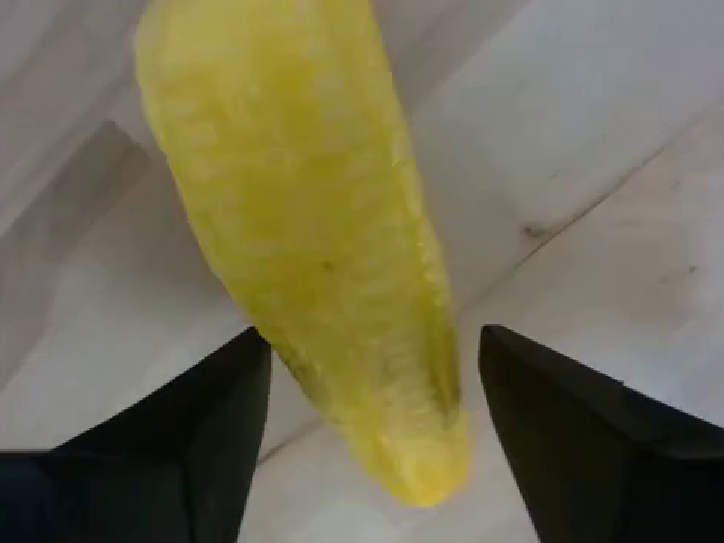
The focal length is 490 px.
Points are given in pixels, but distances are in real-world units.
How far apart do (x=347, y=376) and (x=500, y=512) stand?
89mm

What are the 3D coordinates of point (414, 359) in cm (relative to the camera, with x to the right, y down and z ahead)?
(1.0, 1.7, 9.8)

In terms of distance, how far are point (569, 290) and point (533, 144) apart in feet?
0.13

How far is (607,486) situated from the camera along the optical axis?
0.231 ft

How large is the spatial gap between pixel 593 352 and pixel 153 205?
4.60 inches

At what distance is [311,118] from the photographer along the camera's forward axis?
2.97 inches

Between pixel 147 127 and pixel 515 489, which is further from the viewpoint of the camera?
pixel 515 489

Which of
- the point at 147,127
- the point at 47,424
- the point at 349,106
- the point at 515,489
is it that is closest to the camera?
the point at 349,106

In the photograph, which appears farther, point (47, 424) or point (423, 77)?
point (47, 424)

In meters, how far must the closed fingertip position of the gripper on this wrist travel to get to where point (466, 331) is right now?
0.03

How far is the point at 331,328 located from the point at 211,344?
44mm

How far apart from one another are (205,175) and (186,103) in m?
0.01

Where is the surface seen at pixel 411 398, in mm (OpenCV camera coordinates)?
(10, 26, 101)

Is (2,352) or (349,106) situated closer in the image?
(349,106)

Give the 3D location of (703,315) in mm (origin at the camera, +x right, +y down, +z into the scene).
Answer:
(90, 12, 132)

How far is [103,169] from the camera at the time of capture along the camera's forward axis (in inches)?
4.03

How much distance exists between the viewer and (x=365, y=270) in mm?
87

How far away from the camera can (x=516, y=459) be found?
0.321ft

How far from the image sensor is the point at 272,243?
82 millimetres

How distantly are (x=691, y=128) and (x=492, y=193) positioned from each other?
0.156 feet

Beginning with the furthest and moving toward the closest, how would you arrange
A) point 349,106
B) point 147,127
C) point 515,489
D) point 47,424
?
1. point 515,489
2. point 47,424
3. point 147,127
4. point 349,106

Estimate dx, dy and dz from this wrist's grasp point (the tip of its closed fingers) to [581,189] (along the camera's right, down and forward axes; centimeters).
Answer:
(4.5, -3.7, 0.6)

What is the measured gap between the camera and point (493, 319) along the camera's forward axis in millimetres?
126

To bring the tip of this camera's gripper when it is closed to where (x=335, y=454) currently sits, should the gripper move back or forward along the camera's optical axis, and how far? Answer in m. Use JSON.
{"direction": "forward", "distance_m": 0.027}

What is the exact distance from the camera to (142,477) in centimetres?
4.8

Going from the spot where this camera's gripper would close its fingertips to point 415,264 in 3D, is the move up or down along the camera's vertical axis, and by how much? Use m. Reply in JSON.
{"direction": "up", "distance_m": 0.019}

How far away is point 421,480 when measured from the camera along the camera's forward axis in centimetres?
11.1
